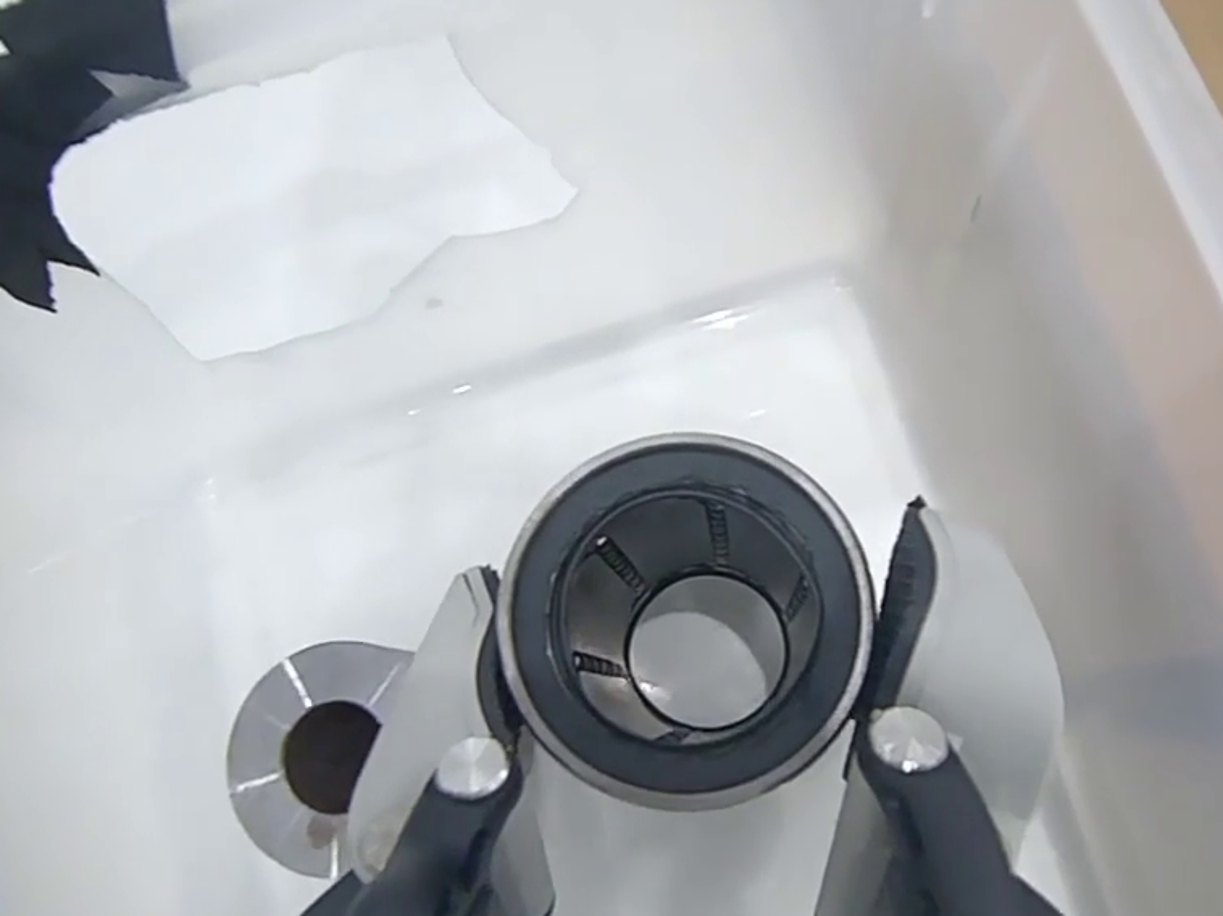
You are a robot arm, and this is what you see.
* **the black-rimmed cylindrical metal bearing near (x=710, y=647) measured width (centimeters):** 4.9
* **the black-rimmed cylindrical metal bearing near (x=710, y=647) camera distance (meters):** 0.172
